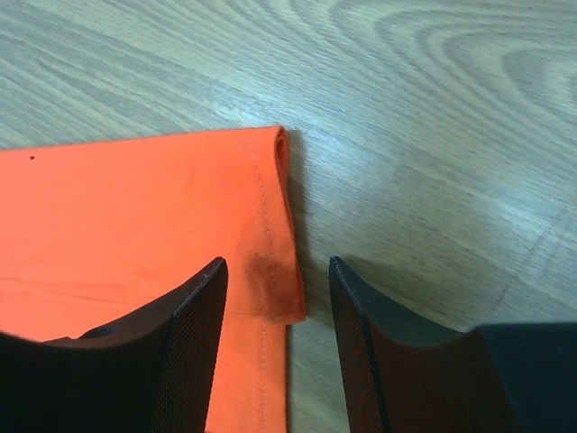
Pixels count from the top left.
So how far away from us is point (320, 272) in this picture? 15.6 cm.
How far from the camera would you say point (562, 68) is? 11.4 cm.
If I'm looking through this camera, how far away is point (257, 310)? 16.7 cm.
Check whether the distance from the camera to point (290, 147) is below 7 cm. No.
